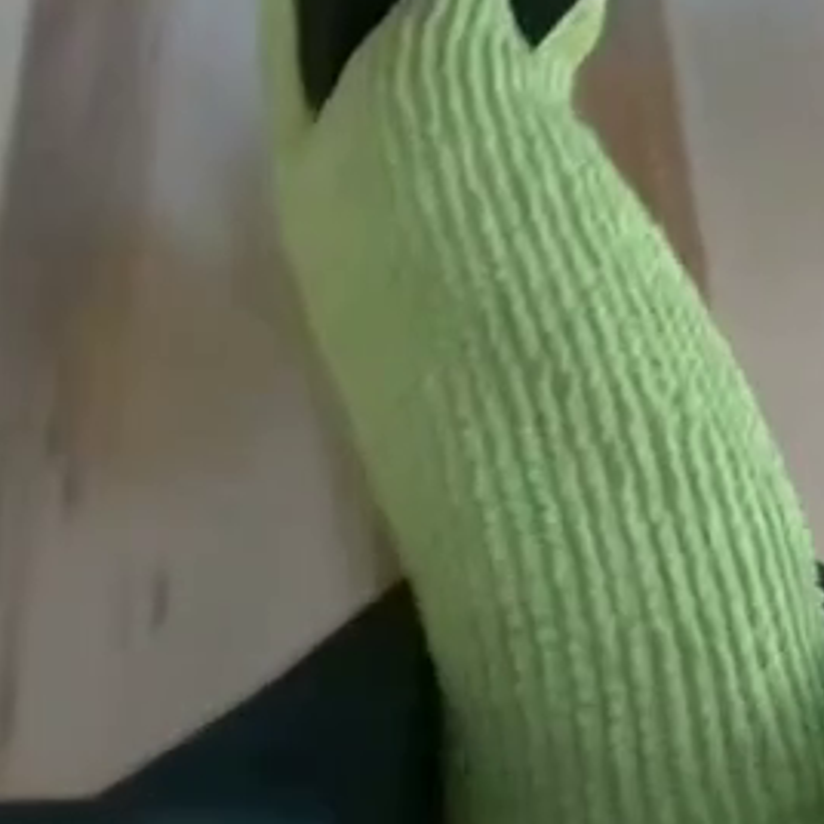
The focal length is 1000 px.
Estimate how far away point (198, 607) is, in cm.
9.3
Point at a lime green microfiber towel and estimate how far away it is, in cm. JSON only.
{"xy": [564, 444], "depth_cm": 7.9}
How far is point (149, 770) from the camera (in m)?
0.062
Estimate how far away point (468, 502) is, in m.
0.078
